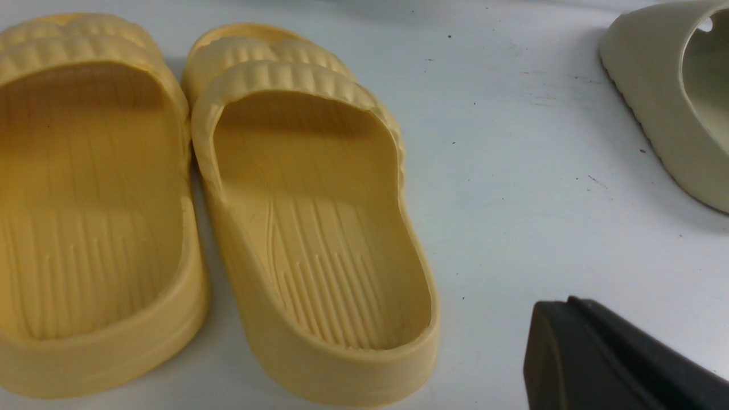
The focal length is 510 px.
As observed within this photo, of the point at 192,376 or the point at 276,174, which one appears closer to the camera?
the point at 192,376

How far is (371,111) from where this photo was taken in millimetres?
241

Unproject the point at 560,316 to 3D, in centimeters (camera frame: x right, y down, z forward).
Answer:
(3.9, 2.2, 10.6)

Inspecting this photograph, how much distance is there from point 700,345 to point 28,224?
12.32 inches

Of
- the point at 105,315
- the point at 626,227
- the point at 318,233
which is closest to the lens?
the point at 105,315

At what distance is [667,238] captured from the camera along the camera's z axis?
30.3cm

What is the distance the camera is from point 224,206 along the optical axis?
0.225 meters

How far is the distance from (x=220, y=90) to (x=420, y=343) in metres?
0.135

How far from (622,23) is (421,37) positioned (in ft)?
0.576

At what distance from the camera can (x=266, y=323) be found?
193 mm

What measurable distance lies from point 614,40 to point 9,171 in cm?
44.1

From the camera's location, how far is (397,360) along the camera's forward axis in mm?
186

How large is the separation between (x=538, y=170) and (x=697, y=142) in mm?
105

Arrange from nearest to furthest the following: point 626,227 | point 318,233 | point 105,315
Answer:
point 105,315 < point 318,233 < point 626,227

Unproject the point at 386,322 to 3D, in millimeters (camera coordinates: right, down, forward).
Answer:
(8, 46, 212)

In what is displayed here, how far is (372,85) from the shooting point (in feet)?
1.185

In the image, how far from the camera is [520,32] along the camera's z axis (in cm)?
45.9

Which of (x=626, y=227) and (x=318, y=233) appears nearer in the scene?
(x=318, y=233)

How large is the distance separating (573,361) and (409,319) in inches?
4.85

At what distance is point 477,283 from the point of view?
256 mm

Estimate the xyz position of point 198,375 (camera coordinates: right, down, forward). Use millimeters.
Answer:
(-66, 64, 201)

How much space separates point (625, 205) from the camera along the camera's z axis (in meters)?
0.318

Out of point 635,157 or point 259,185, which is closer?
point 259,185
